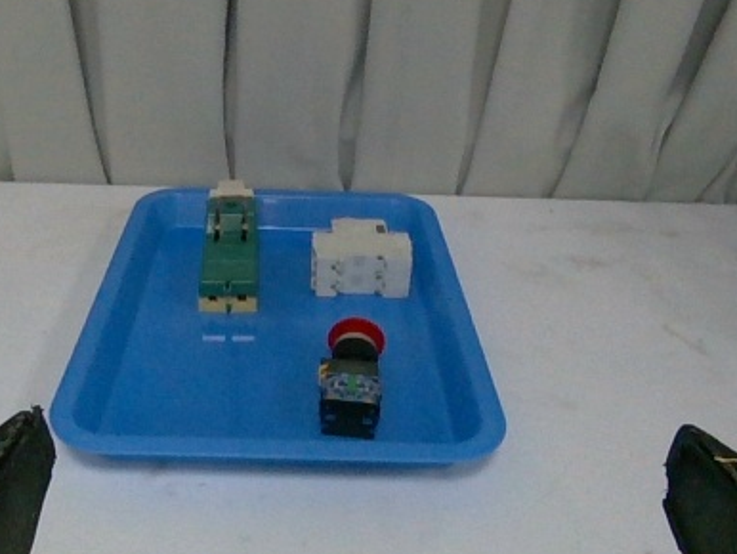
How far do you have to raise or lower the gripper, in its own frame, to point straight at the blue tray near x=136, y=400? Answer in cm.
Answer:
Move 25.4 cm down.
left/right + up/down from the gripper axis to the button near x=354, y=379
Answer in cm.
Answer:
Move 3.7 cm right and 22.3 cm down.
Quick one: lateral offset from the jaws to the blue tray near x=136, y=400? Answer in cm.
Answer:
From here, 9.9 cm left.
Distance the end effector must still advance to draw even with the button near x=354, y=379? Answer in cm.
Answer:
Something like 28.3 cm.
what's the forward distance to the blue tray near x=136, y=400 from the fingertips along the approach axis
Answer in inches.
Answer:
Roughly 11.8 in.
